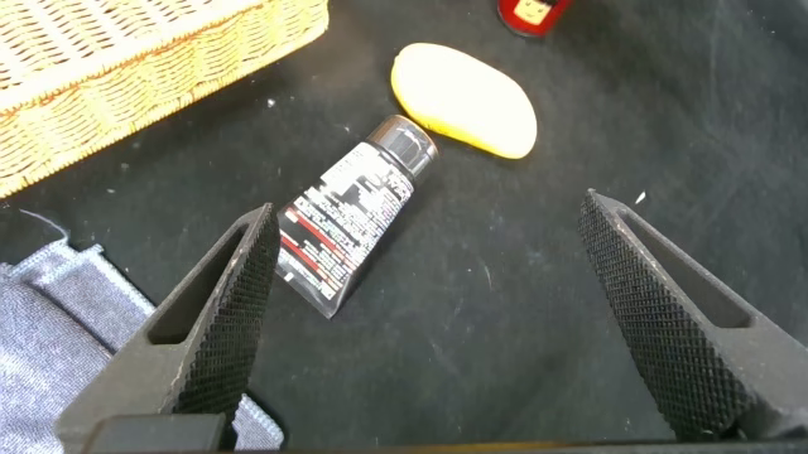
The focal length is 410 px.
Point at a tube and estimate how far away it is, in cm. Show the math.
Location: (354, 208)
Endpoints: (292, 287), (400, 118)
Size in the image = √((400 − 292)² + (287 − 118)²) = 201 px
Physical size ≈ 12.9 cm
Distance from the camera = focal length × physical size / size in the image = 410 × 12.9 / 201 = 26.3 cm
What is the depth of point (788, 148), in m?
0.440
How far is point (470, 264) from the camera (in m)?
0.295
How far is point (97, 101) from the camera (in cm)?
22.6
